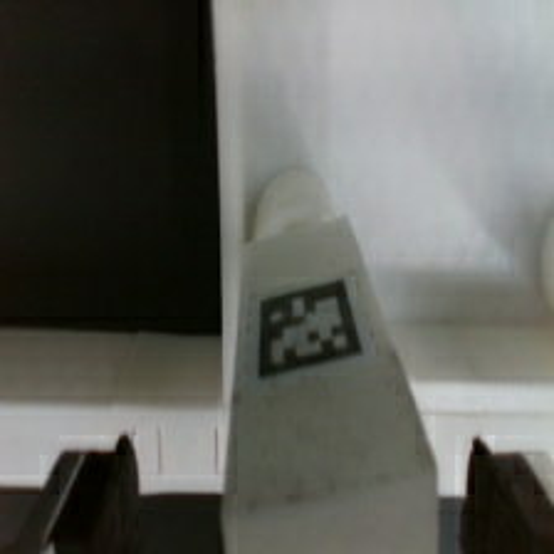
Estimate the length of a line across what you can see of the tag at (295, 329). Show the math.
Real span: about 2.1 cm
Endpoints: (260, 338), (351, 316)
Span in pixels = sqrt((351 - 260)^2 + (338 - 316)^2) = 94 px
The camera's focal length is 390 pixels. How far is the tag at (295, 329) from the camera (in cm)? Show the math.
Distance = focal length * real span / span in pixels = 390 * 2.1 / 94 = 8.7 cm
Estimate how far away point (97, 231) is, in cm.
15.2
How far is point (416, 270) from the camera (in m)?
0.160
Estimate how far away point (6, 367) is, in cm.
14.6
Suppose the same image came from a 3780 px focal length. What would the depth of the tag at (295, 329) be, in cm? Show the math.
Distance = focal length * real span / span in pixels = 3780 * 2.1 / 94 = 84.4 cm
